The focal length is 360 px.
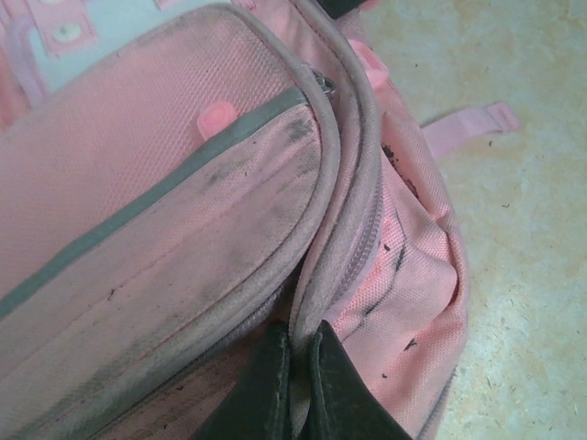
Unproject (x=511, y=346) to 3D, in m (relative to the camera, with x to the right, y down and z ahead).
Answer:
(0.142, 0.081, 0.229)

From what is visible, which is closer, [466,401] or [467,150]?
[466,401]

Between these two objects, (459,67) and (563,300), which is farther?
(459,67)

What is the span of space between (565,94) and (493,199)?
120mm

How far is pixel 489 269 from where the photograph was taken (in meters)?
0.245

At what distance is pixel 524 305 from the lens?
0.238m

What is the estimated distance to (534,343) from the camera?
0.230 meters

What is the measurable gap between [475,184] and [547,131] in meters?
0.079

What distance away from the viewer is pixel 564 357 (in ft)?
0.746

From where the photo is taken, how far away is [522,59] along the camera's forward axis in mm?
303

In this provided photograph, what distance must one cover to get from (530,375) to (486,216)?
4.18 inches

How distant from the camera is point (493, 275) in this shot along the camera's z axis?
24.4 cm

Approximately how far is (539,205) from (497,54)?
0.454ft

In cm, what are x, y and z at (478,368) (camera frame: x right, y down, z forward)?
(11.8, 9.3, 22.5)

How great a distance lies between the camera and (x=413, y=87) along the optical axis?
293 mm

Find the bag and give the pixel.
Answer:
(166, 211)

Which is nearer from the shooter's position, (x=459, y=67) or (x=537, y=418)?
(x=537, y=418)

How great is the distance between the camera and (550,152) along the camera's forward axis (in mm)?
275
